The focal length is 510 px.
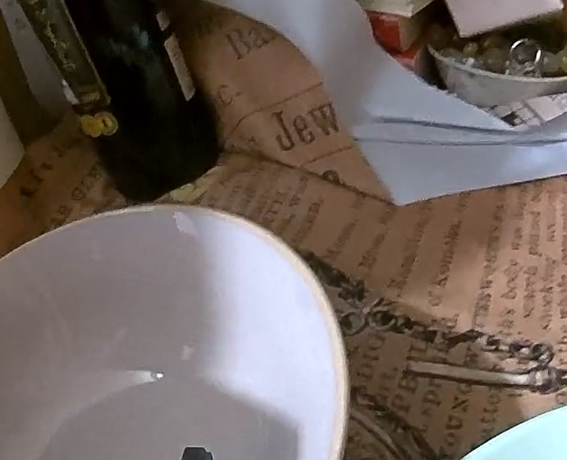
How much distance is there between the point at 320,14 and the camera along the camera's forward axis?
264 millimetres

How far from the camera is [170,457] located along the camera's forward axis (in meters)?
0.141

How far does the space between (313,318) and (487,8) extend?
0.252m

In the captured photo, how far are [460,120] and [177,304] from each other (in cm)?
19.7

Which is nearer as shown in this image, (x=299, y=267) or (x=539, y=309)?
(x=299, y=267)

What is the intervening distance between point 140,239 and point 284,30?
0.160 metres

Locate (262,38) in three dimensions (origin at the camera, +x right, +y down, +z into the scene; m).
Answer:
(-0.010, -0.107, 0.268)

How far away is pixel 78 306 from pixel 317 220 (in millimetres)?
117

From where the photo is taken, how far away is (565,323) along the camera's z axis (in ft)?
0.572

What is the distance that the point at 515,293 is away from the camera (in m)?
0.190

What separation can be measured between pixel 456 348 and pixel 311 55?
6.77 inches

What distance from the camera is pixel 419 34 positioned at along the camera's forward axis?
299 mm

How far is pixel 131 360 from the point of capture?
0.171m

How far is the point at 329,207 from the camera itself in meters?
0.245

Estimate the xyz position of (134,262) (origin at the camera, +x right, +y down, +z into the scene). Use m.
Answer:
(-0.050, 0.010, 0.165)

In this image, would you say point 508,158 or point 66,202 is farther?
point 66,202

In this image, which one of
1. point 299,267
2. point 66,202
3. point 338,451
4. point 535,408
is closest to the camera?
point 338,451

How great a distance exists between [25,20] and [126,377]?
272mm

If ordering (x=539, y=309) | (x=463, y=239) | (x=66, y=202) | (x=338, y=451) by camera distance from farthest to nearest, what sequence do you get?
1. (x=66, y=202)
2. (x=463, y=239)
3. (x=539, y=309)
4. (x=338, y=451)

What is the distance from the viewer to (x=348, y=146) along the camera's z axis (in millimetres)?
263

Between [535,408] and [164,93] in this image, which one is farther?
[164,93]

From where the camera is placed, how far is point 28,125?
33.5 cm

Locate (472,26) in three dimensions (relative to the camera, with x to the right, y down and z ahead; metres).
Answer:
(0.115, -0.131, 0.282)
